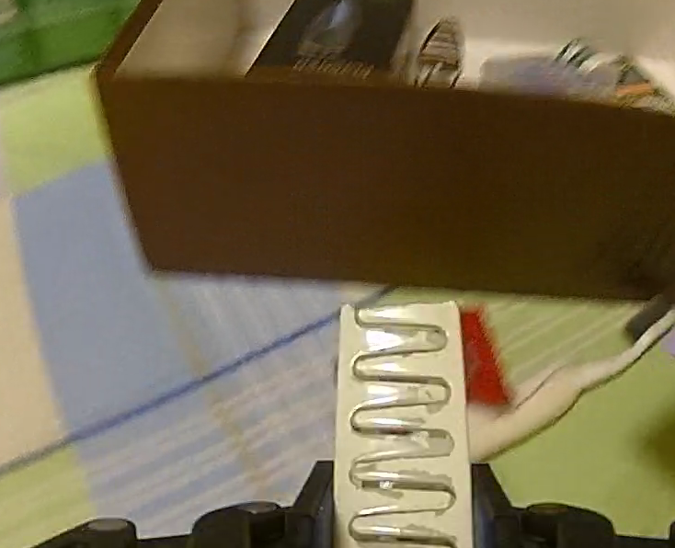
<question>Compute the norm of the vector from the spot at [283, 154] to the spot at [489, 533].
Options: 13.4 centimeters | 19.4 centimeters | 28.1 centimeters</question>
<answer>19.4 centimeters</answer>
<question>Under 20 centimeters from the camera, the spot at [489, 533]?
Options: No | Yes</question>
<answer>Yes</answer>
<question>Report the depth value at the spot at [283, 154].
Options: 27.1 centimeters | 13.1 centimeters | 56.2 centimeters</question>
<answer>27.1 centimeters</answer>
